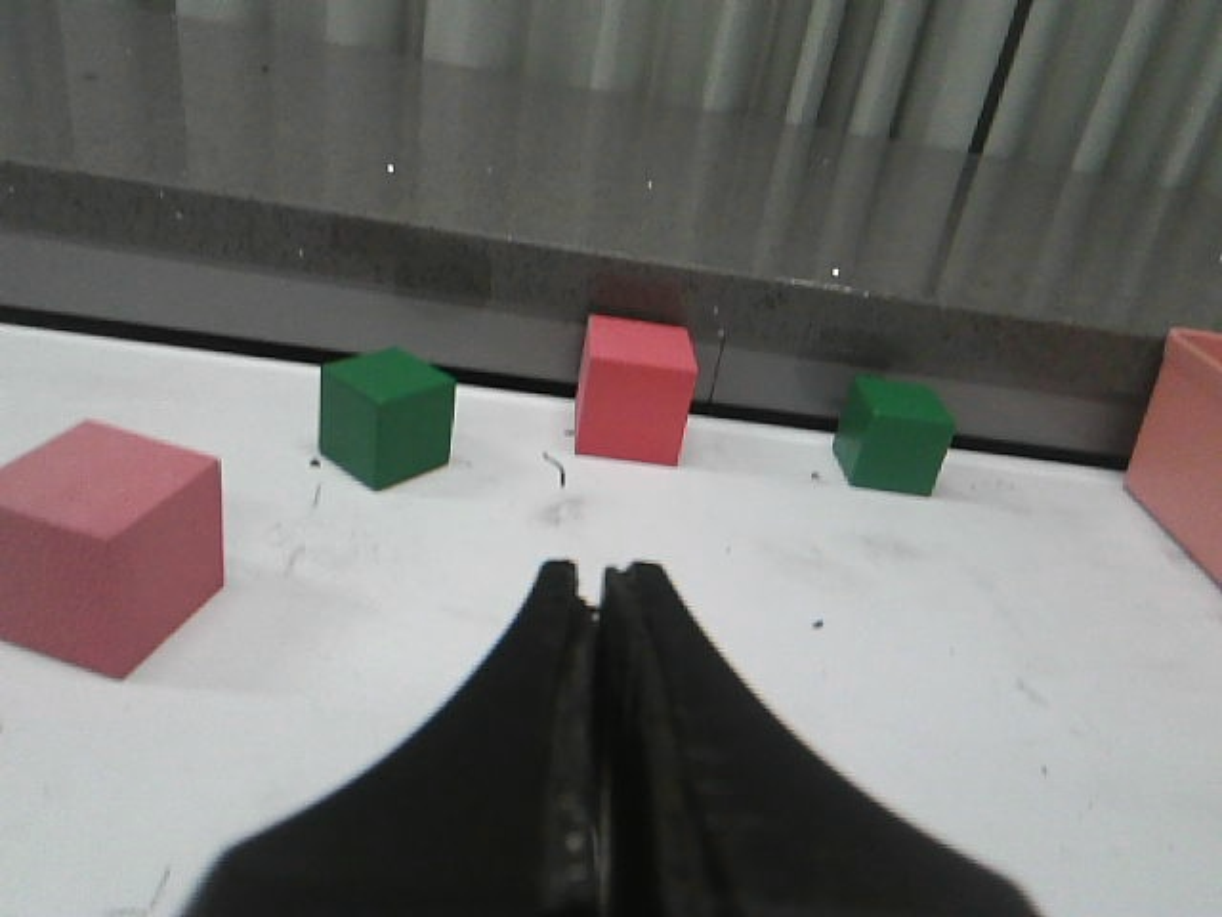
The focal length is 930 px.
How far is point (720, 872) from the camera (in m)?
0.060
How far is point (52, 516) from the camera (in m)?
0.312
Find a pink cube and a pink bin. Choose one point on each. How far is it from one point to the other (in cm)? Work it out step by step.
Pink cube: pixel (111, 558), depth ≈ 31.1 cm
Pink bin: pixel (1173, 476), depth ≈ 54.8 cm
Offset across the image ≈ 49.1 cm
Depth offset = 54.8 - 31.1 = 23.7 cm
Straight-line distance = sqrt(offset across the image^2 + depth offset^2) = sqrt(49.1^2 + 23.7^2) = 54.5 cm
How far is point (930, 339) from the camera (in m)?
0.573
